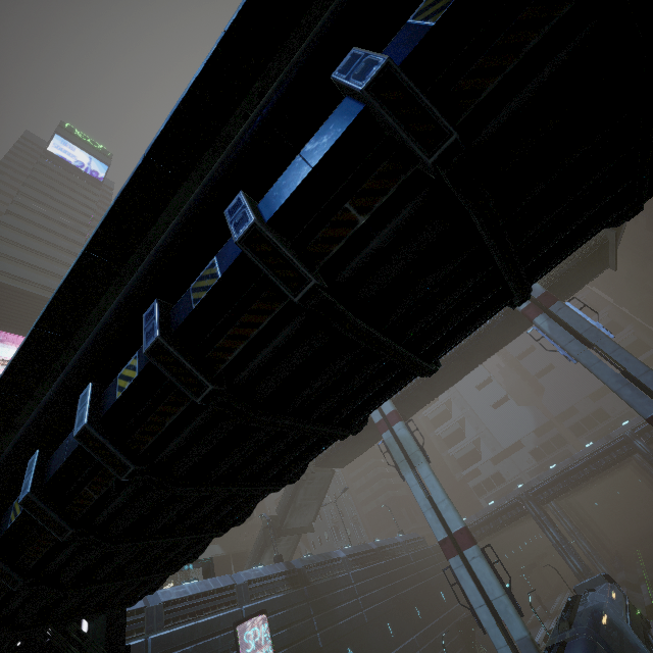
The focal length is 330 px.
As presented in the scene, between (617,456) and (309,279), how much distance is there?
1969 inches

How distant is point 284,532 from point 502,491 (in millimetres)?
65232

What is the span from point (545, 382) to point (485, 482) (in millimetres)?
27861

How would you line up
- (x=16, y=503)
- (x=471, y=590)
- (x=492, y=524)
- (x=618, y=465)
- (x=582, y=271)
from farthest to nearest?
(x=618, y=465), (x=492, y=524), (x=582, y=271), (x=471, y=590), (x=16, y=503)

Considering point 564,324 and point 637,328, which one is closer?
point 564,324

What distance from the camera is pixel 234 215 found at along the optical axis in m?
2.68

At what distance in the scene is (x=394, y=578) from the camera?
1305 inches

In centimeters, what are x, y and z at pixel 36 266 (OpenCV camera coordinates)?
(-3395, -698, 3819)

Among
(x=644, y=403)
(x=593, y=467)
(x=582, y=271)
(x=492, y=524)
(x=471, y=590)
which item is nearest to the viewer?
(x=644, y=403)

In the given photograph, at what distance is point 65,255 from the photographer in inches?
1679

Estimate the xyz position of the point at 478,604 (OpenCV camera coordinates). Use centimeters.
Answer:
(888, 1629, 1912)

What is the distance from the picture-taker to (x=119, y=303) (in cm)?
347

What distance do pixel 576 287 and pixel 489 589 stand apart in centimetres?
2239

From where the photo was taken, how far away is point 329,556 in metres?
30.0

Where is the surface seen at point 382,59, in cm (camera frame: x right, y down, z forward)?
(35, -169, 207)

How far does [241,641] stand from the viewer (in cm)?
1969

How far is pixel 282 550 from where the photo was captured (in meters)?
33.8

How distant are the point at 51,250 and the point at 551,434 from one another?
97335 mm

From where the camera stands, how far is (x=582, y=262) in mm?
23766

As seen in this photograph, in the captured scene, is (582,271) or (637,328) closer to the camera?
(582,271)

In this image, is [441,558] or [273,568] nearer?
[273,568]

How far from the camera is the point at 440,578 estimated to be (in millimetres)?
38906

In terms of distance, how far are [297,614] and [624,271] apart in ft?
297
